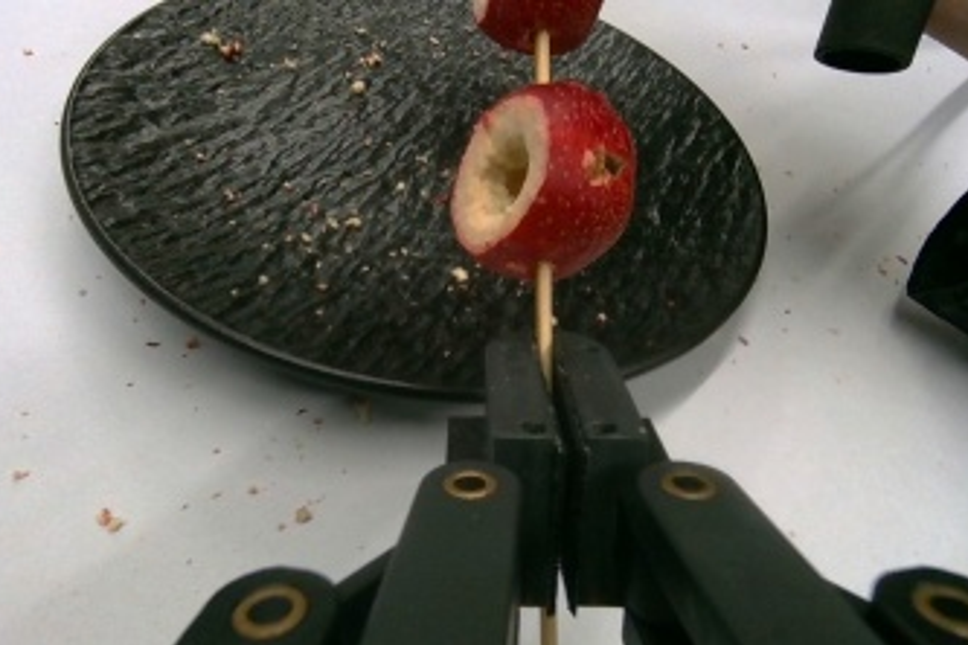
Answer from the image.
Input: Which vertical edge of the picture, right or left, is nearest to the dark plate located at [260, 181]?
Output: left
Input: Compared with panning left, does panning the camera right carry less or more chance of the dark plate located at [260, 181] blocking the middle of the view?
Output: less
